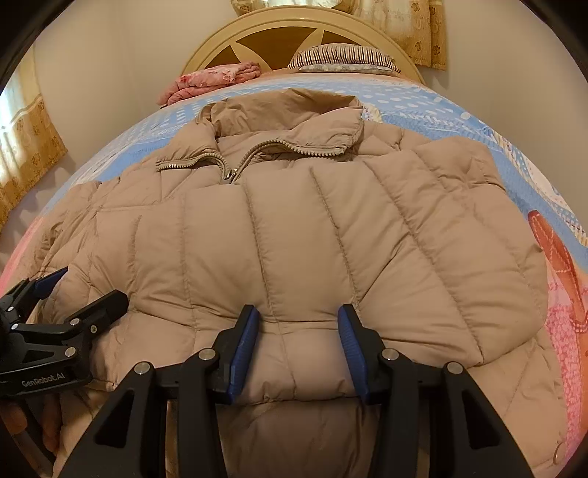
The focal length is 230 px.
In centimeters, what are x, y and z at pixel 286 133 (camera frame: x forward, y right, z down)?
(21.7, -1.1, -12.7)

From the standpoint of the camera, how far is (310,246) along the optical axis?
12.2 cm

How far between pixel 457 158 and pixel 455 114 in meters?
0.44

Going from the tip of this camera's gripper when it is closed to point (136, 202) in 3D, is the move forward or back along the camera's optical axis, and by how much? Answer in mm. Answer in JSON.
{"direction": "forward", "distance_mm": 50}

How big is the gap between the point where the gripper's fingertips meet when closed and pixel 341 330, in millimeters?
39

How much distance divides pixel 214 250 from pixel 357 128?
0.19 metres

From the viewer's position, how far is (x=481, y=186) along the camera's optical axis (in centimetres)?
12.0

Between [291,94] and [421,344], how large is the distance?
1.057ft

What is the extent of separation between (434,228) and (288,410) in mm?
122

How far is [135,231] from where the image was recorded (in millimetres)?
144

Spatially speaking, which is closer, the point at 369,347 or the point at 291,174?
the point at 369,347

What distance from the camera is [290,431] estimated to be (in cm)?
7.2

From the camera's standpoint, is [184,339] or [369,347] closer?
[369,347]

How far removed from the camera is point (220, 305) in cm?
11.3

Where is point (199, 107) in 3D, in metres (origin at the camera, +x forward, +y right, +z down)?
(0.595, -0.332, -0.489)

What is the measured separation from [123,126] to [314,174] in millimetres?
2273

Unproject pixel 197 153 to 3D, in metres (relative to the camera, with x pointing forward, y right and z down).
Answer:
(0.224, -0.114, -0.115)

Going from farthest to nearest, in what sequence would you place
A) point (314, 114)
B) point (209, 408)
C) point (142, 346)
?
point (314, 114) → point (142, 346) → point (209, 408)

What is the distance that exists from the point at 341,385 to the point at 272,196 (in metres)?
0.11

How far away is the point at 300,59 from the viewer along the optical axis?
940 millimetres

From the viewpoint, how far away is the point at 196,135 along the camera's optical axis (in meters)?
0.24

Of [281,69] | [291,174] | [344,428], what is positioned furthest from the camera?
[281,69]

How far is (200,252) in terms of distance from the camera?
0.396 ft

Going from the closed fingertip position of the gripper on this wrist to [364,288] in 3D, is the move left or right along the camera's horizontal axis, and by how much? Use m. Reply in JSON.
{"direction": "right", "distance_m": 0.034}

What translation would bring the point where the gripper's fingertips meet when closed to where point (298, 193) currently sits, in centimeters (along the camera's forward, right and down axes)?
(1.2, 0.0, -7.5)

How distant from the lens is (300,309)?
110 mm

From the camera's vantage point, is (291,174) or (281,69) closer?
(291,174)
